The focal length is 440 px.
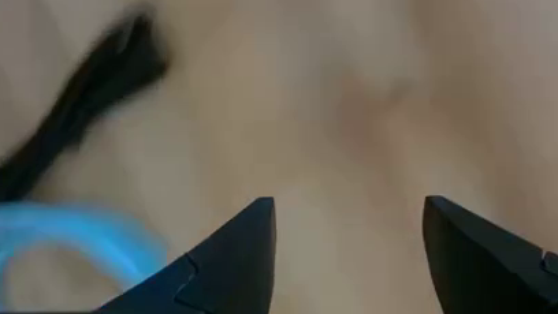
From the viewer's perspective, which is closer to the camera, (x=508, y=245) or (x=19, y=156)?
(x=508, y=245)

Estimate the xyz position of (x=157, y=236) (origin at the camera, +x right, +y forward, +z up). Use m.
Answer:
(-0.065, 0.252, -0.043)

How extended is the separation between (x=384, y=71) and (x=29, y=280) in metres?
0.236

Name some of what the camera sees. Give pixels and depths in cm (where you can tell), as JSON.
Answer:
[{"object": "blue coil", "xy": [33, 242], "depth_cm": 27.1}, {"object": "black cable", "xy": [74, 107]}]

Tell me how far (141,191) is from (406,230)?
142 millimetres

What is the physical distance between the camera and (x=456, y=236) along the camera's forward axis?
8.5 centimetres

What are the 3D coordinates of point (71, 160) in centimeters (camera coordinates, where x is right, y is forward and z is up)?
(-11.2, 25.5, -0.2)

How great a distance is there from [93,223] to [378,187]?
0.517 ft

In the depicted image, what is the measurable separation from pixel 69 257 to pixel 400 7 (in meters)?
0.227

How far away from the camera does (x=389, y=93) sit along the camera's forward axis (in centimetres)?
21.0

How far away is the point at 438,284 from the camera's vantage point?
9.6cm

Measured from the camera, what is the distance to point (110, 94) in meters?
0.232

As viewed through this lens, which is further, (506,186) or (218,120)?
(218,120)

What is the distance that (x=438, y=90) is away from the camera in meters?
0.205

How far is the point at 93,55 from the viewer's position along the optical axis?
0.752ft

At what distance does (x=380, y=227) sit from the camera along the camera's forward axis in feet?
0.732

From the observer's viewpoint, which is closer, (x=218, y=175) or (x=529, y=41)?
(x=529, y=41)

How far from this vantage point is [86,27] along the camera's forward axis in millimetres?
238
